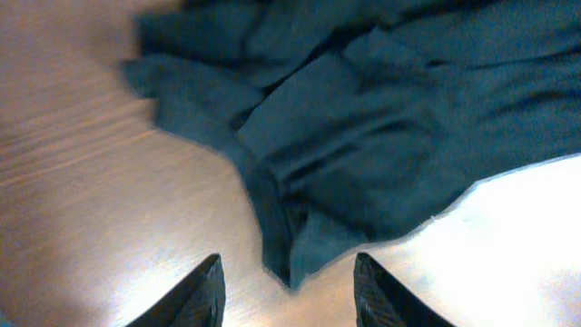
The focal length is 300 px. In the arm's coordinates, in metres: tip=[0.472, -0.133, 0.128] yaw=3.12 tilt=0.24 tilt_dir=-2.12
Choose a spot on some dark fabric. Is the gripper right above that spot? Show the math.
Dark fabric: pixel (368, 101)
Spot straight below the gripper: (269, 169)
Offset right in the picture ≈ 0.067 m
Offset up in the picture ≈ 0.049 m
Picture right, in the arm's axes = (cos(yaw), sin(yaw)) = (cos(3.12), sin(3.12)) = (-1.000, 0.022)
Picture up, in the arm's axes = (-sin(yaw), cos(yaw)) = (-0.022, -1.000)
Move = offset right × picture right + offset up × picture up = 0.067 × (-1.000, 0.022) + 0.049 × (-0.022, -1.000) = (-0.068, -0.048) m
Goal = tip + move = (0.472, -0.133) + (-0.068, -0.048) = (0.404, -0.181) m
Length of the move = √((-0.068)² + (-0.048)²) = 0.083 m
Lined up (within 0.02 m)? 0.083 ≥ 0.02, so no
